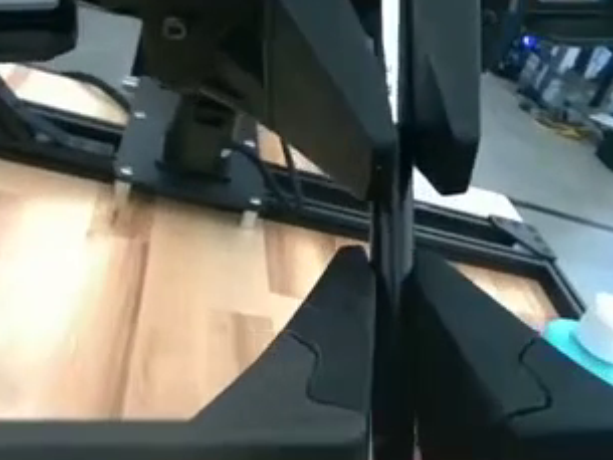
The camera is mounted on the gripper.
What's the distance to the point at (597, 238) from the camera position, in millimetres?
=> 3125 mm
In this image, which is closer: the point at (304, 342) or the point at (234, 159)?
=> the point at (304, 342)
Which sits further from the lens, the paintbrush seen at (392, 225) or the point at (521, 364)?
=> the paintbrush seen at (392, 225)
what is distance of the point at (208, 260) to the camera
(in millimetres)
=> 507 mm
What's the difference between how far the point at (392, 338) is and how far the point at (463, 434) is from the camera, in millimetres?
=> 21 mm
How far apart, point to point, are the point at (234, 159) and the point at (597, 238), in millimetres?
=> 2950 mm
